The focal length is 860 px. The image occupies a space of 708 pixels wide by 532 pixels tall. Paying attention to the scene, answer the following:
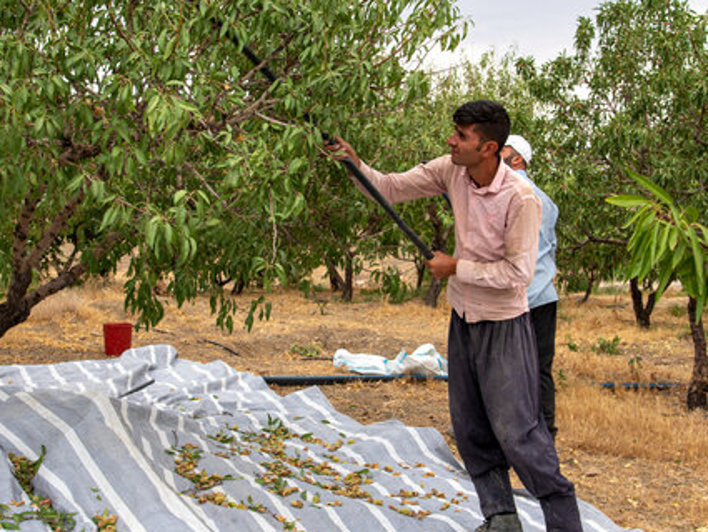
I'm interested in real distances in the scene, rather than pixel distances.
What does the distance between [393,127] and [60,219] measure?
1.68 meters

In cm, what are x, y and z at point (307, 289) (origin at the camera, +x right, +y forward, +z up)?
(-22, 400, -11)

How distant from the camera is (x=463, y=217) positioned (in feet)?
12.9

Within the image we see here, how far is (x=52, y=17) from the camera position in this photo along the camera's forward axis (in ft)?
10.4

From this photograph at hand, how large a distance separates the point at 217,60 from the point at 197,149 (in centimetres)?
37

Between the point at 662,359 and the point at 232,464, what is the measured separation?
767cm

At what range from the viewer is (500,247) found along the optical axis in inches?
151

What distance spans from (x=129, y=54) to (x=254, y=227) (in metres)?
0.84

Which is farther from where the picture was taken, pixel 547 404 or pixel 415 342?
pixel 415 342

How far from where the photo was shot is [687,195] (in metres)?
7.46

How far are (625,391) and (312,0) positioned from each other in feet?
19.6

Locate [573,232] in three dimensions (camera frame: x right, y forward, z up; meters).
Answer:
(1.99, 7.94, 0.30)

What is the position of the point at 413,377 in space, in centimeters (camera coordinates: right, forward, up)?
(58, 838, -109)

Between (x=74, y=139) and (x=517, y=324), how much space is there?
2.07m

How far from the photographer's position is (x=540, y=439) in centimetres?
378

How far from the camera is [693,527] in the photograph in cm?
482

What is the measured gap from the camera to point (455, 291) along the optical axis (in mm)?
3994

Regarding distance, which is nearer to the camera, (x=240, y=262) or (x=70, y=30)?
(x=70, y=30)

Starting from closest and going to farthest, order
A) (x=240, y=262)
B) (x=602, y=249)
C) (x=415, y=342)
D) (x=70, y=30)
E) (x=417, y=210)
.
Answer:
(x=70, y=30)
(x=240, y=262)
(x=417, y=210)
(x=602, y=249)
(x=415, y=342)

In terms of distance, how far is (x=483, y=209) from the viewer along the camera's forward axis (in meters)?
3.83

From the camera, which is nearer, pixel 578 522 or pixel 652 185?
pixel 652 185

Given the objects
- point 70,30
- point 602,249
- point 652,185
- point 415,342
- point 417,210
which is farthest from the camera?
point 415,342

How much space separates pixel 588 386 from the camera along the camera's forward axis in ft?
26.5
